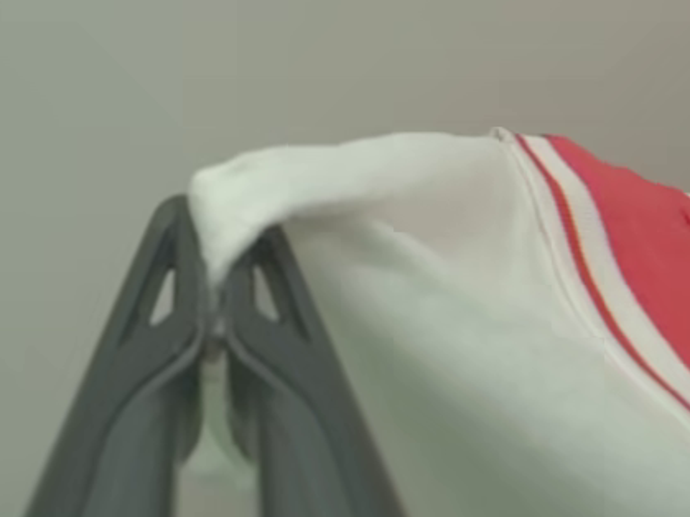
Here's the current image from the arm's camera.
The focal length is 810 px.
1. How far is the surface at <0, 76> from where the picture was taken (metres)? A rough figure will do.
Around 0.25 meters.
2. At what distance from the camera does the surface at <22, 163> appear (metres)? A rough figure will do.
It's roughly 0.26 meters from the lens.
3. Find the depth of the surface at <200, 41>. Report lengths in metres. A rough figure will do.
The depth is 0.26 meters.
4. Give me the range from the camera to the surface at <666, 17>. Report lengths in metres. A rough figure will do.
Depth: 0.30 meters.
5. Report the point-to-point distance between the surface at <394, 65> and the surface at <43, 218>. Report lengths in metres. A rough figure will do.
It's about 0.14 meters.
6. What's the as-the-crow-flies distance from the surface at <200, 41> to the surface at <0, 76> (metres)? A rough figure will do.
I'd say 0.07 meters.
